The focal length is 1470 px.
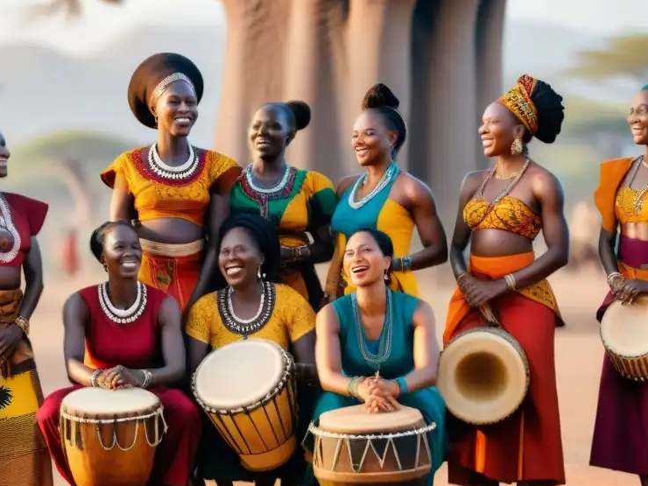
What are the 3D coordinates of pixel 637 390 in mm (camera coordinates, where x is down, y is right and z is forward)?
(673, 1425, 6735)

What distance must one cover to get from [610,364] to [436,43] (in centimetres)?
1080

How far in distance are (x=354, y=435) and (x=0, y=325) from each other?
177 centimetres

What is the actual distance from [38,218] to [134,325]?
0.81m

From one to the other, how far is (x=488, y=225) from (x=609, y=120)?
56479mm

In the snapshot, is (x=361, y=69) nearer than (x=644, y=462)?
No

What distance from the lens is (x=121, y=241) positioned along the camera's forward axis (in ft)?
21.1

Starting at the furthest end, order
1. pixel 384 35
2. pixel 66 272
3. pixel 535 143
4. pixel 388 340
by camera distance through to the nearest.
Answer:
pixel 535 143, pixel 66 272, pixel 384 35, pixel 388 340

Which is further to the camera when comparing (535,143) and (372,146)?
(535,143)

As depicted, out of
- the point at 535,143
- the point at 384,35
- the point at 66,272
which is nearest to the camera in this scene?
the point at 384,35

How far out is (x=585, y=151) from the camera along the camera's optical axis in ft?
245

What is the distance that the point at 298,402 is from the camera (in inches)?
258

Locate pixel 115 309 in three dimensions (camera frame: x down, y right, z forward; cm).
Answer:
(29, -92, 650)

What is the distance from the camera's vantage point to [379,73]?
1622cm

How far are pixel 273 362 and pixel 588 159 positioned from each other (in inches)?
2718

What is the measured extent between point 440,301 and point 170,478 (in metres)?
11.7

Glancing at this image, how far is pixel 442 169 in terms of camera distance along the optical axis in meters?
17.3

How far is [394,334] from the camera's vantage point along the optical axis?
6.38 meters

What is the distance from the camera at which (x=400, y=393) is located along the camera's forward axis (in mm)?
6128

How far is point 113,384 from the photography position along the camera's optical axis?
6.23 meters

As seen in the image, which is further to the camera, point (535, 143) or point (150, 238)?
point (535, 143)

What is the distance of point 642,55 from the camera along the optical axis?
47.7 m

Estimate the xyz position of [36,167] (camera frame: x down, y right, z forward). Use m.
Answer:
(-3.47, -13.26, 67.68)
